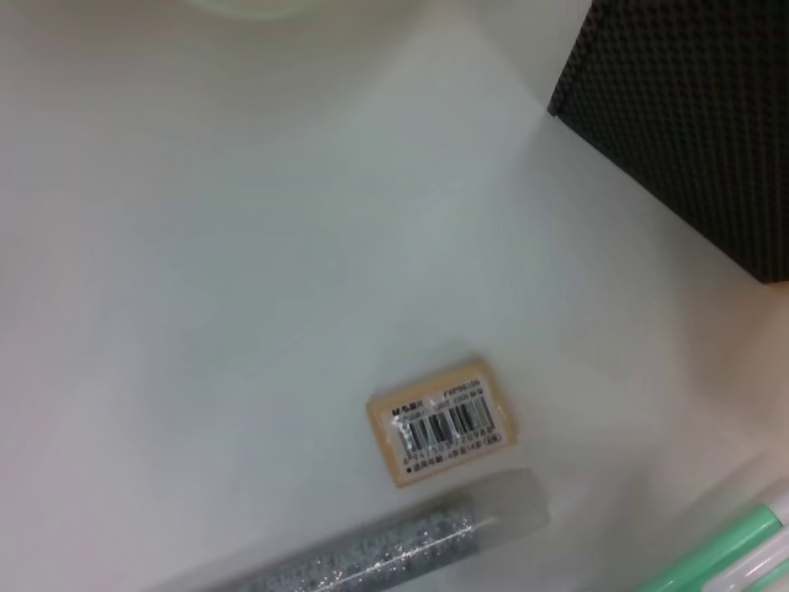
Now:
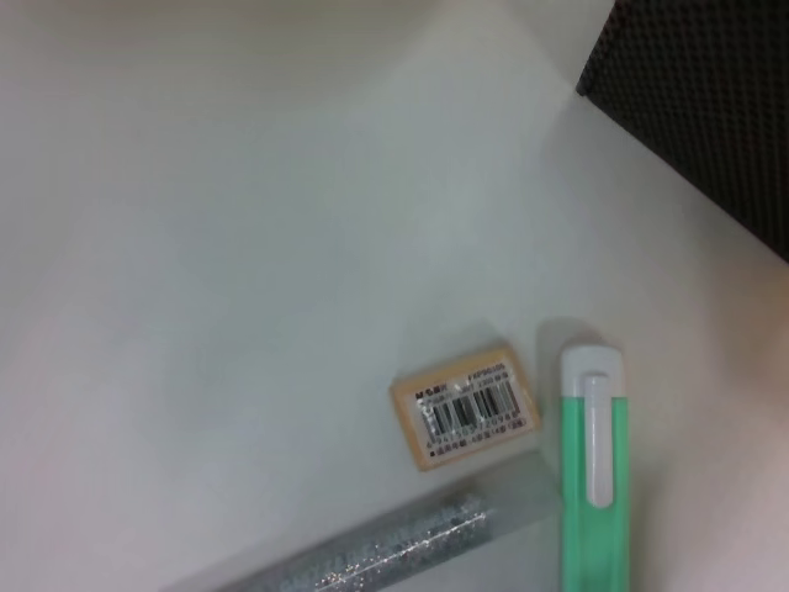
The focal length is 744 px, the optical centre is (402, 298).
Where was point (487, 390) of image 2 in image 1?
[462, 406]
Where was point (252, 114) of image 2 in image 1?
[228, 134]
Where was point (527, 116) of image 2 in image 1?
[499, 136]
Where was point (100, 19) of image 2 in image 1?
[77, 40]
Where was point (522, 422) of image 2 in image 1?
[497, 437]
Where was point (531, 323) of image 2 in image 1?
[506, 339]
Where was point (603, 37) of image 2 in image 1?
[571, 61]
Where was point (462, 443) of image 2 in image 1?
[439, 459]
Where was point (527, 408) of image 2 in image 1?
[501, 424]
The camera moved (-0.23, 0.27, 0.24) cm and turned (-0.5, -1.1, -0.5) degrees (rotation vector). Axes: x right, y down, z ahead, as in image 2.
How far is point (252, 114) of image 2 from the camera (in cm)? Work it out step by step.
Match in image 1: (228, 134)
Lens distortion: small
Without the rotation = (228, 134) rotated by (0.5, 1.1, 0.5) degrees = (244, 126)
Shift in y = 126 - 114 = 12 px
Pixels from centre = 126 - 298 = -172 px
Depth = (focal length * move down - pixels from centre * move ahead) / shift = (744 * 0.27 - (-172) * 0.24) / 12 = (200.88 - (-41.28)) / 12 = 242.16 / 12 = 20.2 cm
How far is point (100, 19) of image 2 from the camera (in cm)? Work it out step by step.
Match in image 1: (77, 40)
Lens distortion: small
Without the rotation = (77, 40) rotated by (0.5, 1.1, 0.5) degrees = (95, 32)
Shift in y = 32 - 19 = 13 px
Pixels from centre = 32 - 298 = -266 px
Depth = (focal length * move down - pixels from centre * move ahead) / shift = (744 * 0.27 - (-266) * 0.24) / 13 = (200.88 - (-63.84)) / 13 = 264.72 / 13 = 20.4 cm
